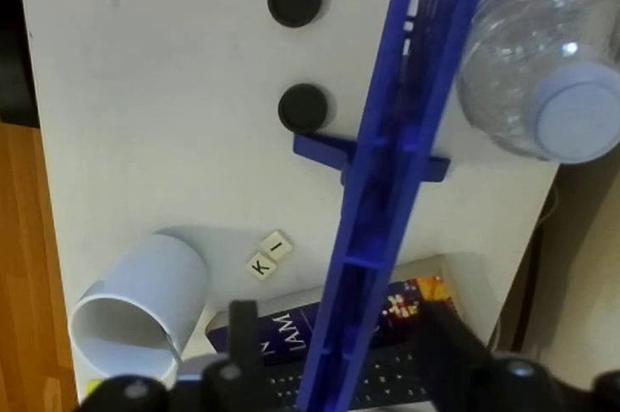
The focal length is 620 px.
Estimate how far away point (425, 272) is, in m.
0.42
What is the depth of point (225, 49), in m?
0.39
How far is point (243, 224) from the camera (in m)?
0.46
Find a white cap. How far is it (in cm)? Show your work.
Position in the image: (579, 111)
Opposite edges: (552, 73), (608, 151)
Size in the image = sqrt((608 - 552)^2 + (151 - 73)^2) = 96 px
Physical size ≈ 2.8 cm
Distance = focal length * physical size / size in the image = 620 * 2.8 / 96 = 18.1 cm
